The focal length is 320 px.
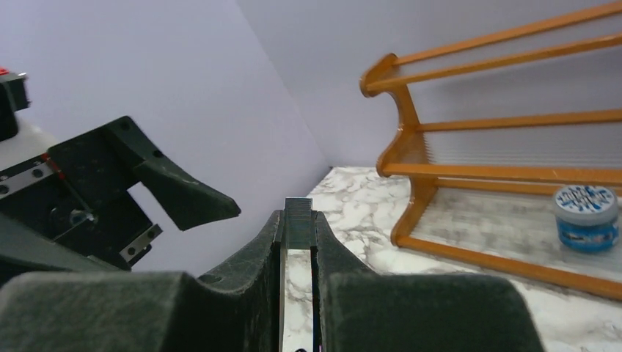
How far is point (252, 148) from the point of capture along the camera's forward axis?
843mm

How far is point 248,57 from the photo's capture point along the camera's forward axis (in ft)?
2.685

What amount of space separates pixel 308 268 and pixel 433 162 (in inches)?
13.31

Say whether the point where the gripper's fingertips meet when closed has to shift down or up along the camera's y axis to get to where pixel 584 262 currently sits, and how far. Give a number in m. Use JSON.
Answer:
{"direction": "down", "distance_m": 0.096}

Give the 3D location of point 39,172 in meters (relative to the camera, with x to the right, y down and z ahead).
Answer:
(-0.177, -0.003, 0.204)

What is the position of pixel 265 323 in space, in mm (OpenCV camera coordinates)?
(-11, 34, 74)

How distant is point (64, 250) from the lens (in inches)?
6.65

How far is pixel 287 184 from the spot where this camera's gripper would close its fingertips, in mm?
780

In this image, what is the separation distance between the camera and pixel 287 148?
3.005 ft

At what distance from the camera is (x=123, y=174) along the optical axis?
240 mm

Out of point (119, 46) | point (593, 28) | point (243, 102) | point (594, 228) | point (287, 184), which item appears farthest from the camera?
point (287, 184)

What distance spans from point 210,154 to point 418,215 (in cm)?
49.7

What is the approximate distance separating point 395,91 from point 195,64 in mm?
466

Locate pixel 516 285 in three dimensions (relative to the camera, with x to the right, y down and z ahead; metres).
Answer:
(0.287, 0.152, 0.444)

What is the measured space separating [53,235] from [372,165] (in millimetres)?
751

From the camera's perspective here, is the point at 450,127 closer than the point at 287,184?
Yes

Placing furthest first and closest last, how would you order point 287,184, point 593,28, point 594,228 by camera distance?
point 287,184 > point 594,228 > point 593,28

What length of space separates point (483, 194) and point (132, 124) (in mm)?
596

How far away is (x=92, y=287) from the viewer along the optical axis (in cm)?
3.3

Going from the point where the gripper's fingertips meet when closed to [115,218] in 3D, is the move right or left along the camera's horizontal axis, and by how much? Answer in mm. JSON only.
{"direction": "left", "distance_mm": 141}

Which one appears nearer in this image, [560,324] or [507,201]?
[560,324]

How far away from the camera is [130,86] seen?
0.652 meters

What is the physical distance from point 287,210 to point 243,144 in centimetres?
71.3

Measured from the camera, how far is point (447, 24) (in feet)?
1.682

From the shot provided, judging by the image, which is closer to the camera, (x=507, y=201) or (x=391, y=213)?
(x=507, y=201)

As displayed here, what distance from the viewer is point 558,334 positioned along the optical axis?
1.237 feet

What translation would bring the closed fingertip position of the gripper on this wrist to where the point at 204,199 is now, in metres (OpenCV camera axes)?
(-0.072, -0.003, 0.078)
